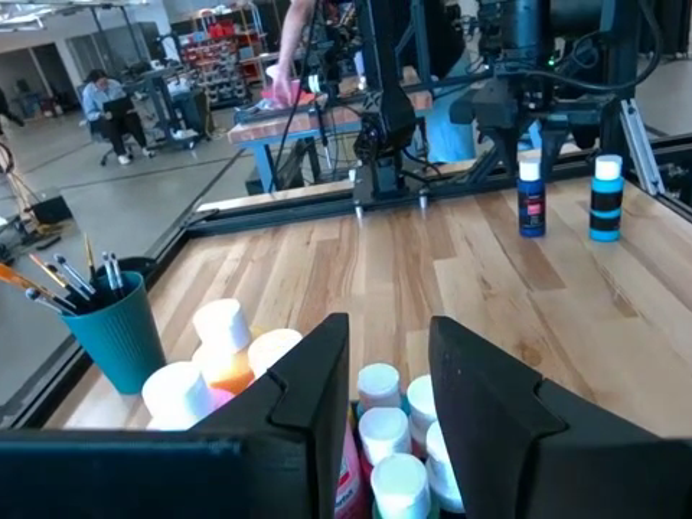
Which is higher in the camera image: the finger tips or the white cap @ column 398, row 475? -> the finger tips
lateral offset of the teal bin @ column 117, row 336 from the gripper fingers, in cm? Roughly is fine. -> 23 to the left
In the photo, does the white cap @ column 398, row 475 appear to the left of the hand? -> no
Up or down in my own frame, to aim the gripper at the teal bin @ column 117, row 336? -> down
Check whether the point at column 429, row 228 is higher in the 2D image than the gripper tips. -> yes
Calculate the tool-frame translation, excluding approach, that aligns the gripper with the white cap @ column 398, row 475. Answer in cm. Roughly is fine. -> 1 to the right / 11 down
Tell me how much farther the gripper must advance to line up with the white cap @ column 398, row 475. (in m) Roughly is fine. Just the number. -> 0.08
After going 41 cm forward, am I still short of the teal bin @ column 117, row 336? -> no
